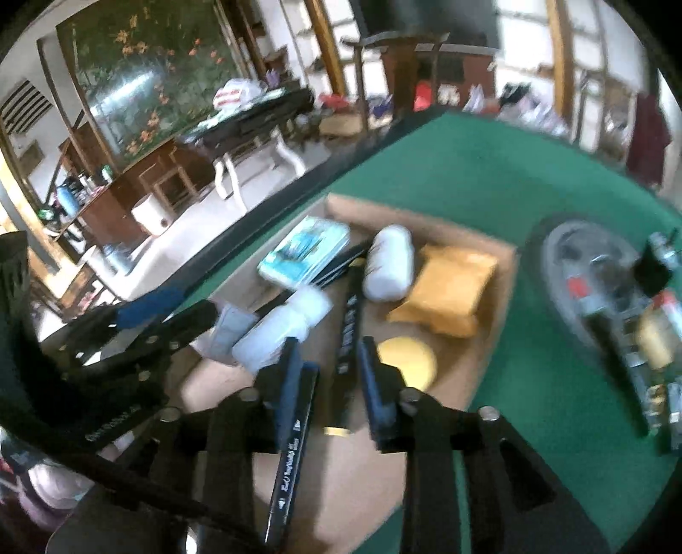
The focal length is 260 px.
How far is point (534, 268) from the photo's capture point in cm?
19.5

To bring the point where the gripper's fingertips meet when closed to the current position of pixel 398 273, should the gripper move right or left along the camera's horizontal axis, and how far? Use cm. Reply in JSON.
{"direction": "right", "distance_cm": 5.1}

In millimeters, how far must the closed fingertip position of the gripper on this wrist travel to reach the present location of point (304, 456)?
83

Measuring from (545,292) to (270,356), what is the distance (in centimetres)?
23.7

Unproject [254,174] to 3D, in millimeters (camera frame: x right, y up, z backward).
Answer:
(-673, 972, -2199)

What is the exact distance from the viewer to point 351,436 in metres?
0.151

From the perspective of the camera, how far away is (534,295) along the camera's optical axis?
179mm

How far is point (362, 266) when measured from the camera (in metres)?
0.221

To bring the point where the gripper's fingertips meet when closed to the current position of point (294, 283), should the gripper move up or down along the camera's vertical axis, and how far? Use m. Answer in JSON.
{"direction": "up", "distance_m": 0.035}

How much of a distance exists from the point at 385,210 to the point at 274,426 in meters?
0.217

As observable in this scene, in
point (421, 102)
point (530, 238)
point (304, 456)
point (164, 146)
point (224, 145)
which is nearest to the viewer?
point (304, 456)

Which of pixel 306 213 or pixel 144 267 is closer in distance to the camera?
pixel 306 213

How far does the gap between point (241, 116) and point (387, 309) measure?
4.883 ft

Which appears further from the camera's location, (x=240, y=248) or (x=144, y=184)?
(x=144, y=184)

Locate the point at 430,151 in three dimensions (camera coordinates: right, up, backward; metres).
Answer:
(0.170, 0.215, -0.376)

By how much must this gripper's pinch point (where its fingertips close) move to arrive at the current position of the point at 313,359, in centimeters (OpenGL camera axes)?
(-1.2, -2.3, -6.3)

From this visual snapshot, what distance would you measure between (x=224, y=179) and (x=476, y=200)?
2220mm

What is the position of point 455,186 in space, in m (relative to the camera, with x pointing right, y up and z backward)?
(0.167, 0.125, -0.300)

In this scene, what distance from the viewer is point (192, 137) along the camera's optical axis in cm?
121.6

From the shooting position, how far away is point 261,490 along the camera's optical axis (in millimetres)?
133

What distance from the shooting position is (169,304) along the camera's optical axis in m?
0.168

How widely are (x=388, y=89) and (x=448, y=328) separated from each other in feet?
8.405

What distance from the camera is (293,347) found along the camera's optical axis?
110 mm

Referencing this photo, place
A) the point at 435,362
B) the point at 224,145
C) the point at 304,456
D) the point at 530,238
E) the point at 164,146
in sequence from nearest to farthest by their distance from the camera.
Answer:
1. the point at 304,456
2. the point at 435,362
3. the point at 530,238
4. the point at 224,145
5. the point at 164,146

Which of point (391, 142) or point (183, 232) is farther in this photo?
point (183, 232)

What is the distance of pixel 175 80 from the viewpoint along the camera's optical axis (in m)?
1.713

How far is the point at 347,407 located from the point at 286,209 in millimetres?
267
